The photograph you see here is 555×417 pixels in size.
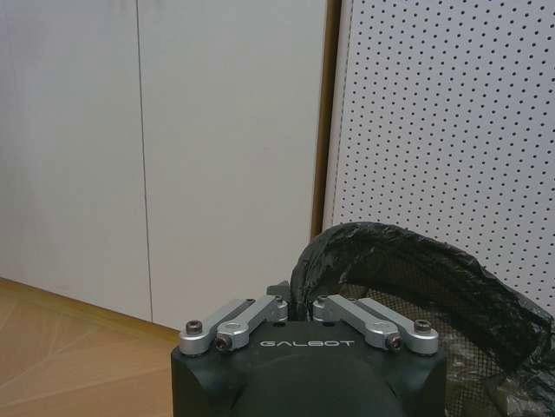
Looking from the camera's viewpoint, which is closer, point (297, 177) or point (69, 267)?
point (297, 177)

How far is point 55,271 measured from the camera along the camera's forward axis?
93.1 cm

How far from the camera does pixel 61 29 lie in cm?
73.4

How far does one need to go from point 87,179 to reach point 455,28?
809 mm

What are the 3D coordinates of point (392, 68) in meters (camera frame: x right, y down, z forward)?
(0.187, -0.239, 0.558)

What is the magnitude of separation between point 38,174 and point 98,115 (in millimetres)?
260

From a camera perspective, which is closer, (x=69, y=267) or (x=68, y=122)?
(x=68, y=122)

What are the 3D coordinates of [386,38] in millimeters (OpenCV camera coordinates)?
(175, -285, 551)

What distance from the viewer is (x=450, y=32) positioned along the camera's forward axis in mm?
519

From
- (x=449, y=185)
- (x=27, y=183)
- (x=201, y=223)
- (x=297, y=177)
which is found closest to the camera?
(x=449, y=185)

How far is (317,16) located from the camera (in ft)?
1.844

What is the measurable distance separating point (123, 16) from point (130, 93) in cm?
14.7

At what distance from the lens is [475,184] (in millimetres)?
553

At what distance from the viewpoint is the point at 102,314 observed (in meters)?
0.975

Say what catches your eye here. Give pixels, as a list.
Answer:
- bin [416, 278]

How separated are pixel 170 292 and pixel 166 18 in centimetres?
58.3

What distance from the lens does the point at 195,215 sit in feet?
2.404

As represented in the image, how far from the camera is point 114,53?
2.316 ft
